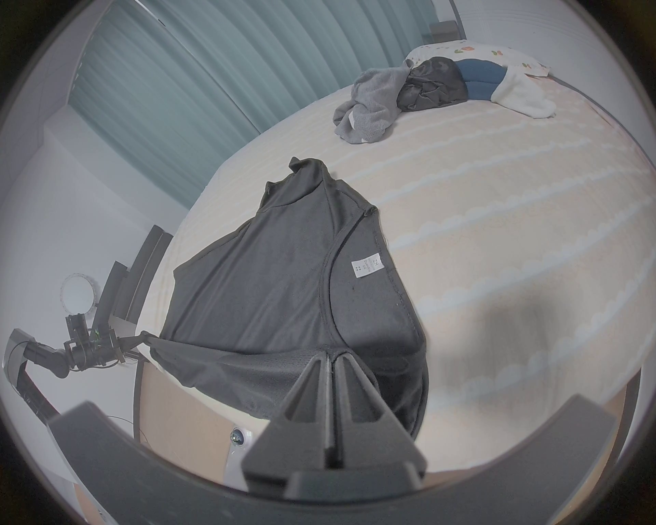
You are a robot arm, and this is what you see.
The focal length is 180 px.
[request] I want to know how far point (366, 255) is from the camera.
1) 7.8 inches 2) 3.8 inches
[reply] 1
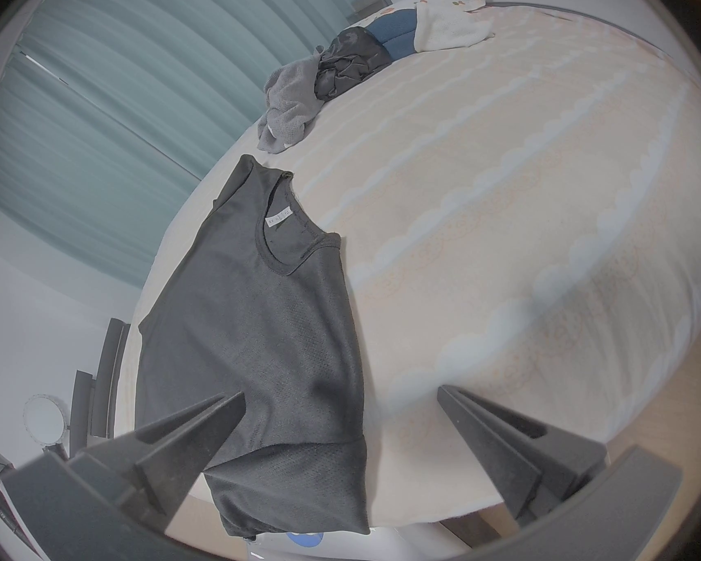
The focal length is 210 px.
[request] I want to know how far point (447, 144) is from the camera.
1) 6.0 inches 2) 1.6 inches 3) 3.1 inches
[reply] 1
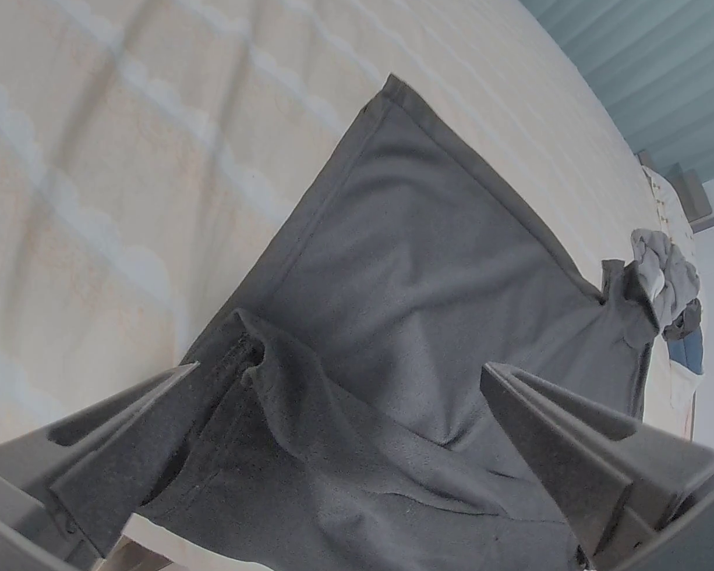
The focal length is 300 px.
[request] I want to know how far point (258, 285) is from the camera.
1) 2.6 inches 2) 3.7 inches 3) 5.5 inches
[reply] 3
